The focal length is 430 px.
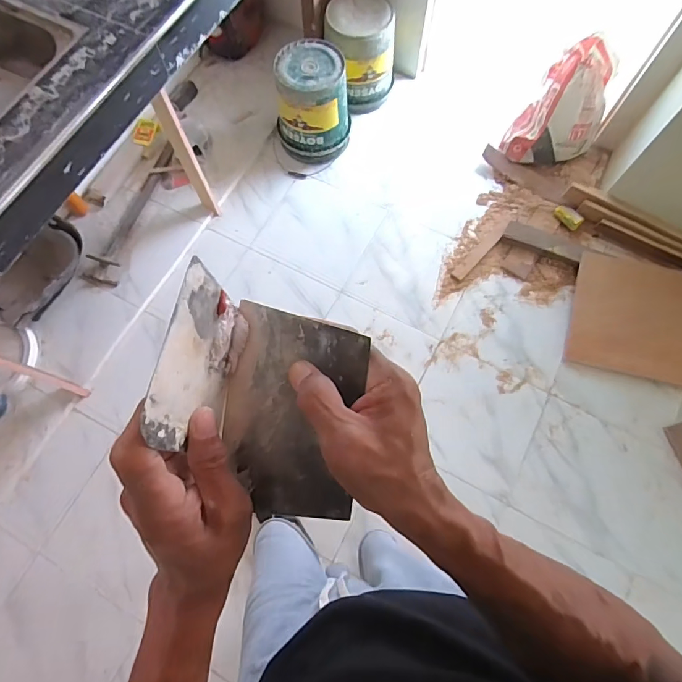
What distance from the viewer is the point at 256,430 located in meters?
0.286

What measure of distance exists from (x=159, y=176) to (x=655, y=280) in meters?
1.810

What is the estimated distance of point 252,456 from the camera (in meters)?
0.289

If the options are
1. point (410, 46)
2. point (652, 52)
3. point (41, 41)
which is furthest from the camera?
point (410, 46)

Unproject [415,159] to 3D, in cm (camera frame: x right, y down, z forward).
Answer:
(28.3, -69.2, 164.2)

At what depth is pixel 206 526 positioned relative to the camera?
248 millimetres

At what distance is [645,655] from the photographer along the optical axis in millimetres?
276

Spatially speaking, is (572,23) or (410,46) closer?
(572,23)

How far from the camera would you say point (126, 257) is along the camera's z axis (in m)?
1.518

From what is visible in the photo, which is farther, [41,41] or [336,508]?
[41,41]

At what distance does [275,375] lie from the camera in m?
0.280

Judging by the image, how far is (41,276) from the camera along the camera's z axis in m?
1.457

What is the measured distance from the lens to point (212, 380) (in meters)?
0.265

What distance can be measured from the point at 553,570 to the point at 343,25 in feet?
5.800

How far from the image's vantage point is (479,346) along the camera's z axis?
141.4 centimetres

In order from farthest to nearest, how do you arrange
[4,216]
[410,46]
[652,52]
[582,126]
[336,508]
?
[410,46]
[582,126]
[652,52]
[4,216]
[336,508]

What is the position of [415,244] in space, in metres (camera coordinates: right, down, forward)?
(0.264, -0.343, 1.533)

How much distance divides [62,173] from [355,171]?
1014 millimetres

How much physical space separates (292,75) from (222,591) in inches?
61.75

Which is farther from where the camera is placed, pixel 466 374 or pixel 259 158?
pixel 259 158

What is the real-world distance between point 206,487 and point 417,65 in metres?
1.876

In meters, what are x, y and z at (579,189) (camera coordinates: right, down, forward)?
(0.784, -0.498, 1.418)

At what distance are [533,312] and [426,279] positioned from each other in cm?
36.5
